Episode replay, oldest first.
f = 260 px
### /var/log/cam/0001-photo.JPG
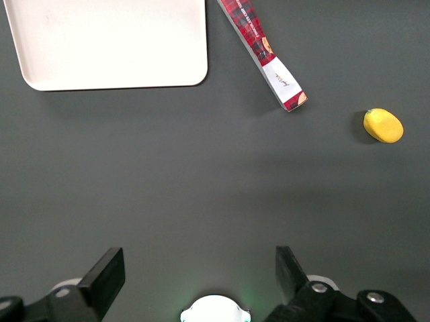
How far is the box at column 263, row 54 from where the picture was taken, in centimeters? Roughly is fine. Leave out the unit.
48
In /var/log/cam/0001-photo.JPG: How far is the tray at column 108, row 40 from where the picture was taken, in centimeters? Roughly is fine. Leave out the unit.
51
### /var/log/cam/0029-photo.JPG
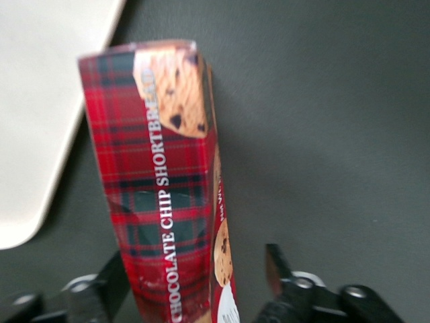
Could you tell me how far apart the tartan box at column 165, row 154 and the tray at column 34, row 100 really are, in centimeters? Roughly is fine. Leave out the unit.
12
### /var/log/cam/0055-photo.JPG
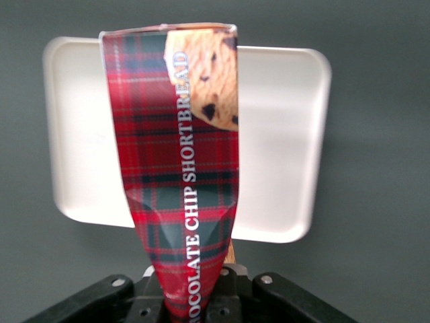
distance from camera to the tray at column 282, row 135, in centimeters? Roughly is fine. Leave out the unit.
34
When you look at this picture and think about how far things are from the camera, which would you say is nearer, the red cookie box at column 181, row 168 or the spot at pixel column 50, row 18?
red cookie box at column 181, row 168
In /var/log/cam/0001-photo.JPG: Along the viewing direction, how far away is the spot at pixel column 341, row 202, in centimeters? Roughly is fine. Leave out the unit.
59
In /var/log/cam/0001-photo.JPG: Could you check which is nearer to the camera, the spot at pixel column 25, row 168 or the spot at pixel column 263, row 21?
spot at pixel column 263, row 21
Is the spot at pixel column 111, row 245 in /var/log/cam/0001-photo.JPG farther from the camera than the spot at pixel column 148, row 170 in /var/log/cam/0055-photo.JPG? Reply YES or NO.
YES
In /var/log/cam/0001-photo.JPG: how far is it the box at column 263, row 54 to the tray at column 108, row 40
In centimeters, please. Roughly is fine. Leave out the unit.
30
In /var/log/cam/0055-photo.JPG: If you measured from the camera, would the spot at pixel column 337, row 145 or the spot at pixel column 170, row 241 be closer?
spot at pixel column 170, row 241
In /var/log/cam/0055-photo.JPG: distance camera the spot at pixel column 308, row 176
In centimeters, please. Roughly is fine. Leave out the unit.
35
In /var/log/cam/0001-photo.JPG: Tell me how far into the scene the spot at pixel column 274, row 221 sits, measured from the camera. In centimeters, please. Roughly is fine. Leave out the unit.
61
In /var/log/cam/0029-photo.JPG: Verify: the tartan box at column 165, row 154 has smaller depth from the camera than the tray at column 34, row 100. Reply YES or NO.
YES
